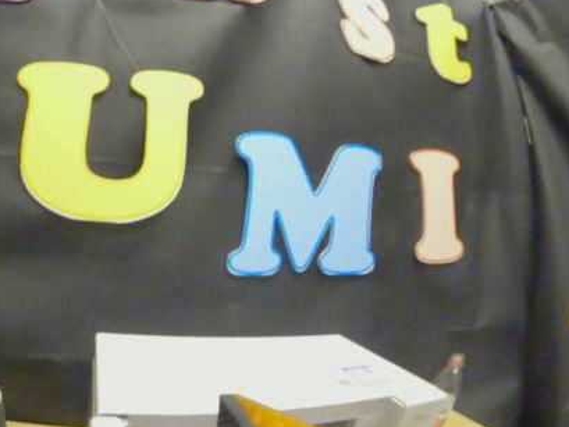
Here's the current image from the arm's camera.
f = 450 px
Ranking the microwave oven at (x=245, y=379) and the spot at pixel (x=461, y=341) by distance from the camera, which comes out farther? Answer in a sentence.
As for the microwave oven at (x=245, y=379) and the spot at pixel (x=461, y=341), the farther away is the spot at pixel (x=461, y=341).
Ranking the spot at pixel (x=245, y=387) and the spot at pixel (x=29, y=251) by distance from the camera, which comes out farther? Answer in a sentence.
As for the spot at pixel (x=245, y=387) and the spot at pixel (x=29, y=251), the farther away is the spot at pixel (x=29, y=251).
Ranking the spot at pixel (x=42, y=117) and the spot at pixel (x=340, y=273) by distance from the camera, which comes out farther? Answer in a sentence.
As for the spot at pixel (x=42, y=117) and the spot at pixel (x=340, y=273), the farther away is the spot at pixel (x=340, y=273).
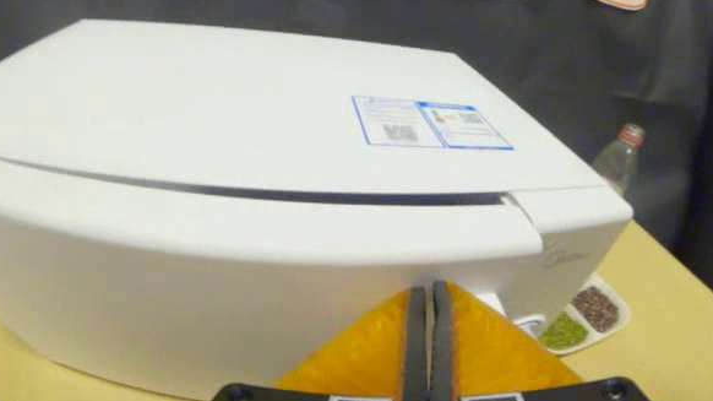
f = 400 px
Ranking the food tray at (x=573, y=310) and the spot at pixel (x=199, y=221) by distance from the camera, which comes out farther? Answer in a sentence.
As for the food tray at (x=573, y=310) and the spot at pixel (x=199, y=221), the farther away is the food tray at (x=573, y=310).
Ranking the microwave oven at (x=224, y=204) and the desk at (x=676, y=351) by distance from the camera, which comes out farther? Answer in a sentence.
As for the microwave oven at (x=224, y=204) and the desk at (x=676, y=351), the farther away is the desk.
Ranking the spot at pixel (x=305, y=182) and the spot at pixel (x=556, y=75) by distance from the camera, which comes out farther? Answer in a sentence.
As for the spot at pixel (x=305, y=182) and the spot at pixel (x=556, y=75), the farther away is the spot at pixel (x=556, y=75).
